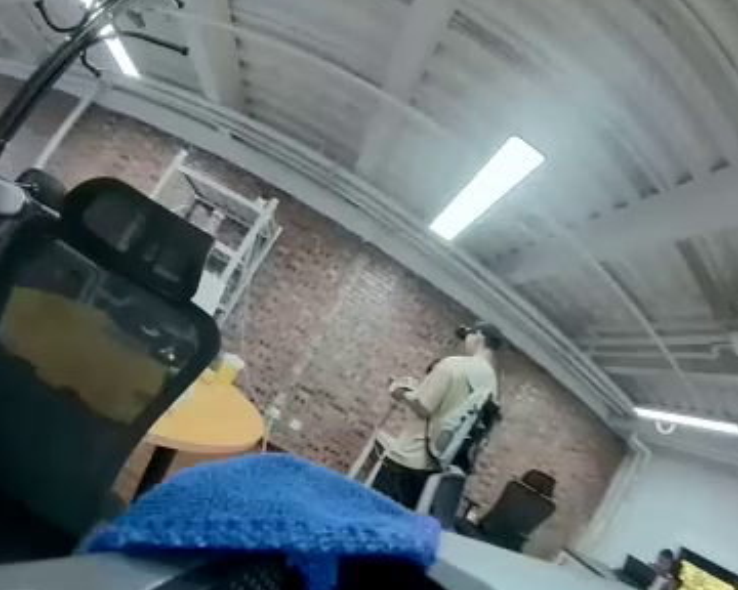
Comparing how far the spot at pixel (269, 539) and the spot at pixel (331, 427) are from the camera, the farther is the spot at pixel (331, 427).
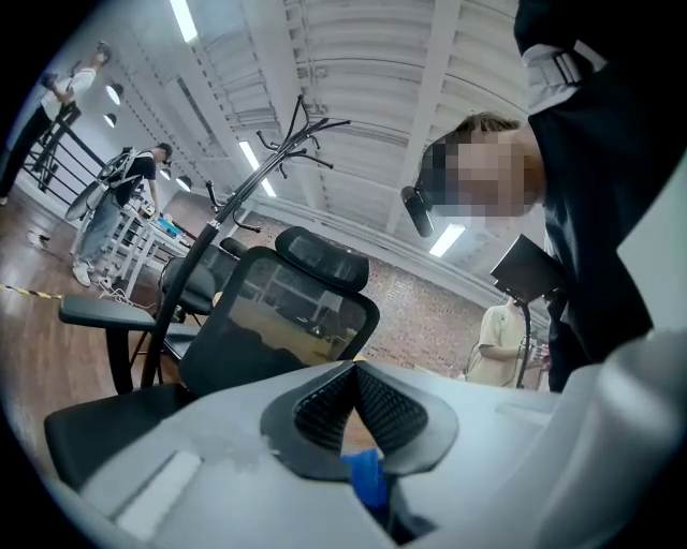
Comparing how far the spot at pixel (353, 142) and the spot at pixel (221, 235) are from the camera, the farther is the spot at pixel (221, 235).
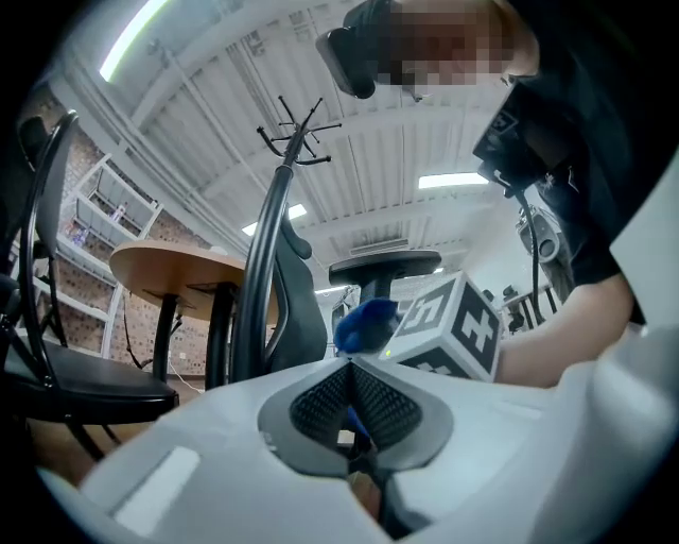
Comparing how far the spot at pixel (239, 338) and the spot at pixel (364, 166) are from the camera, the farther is the spot at pixel (364, 166).
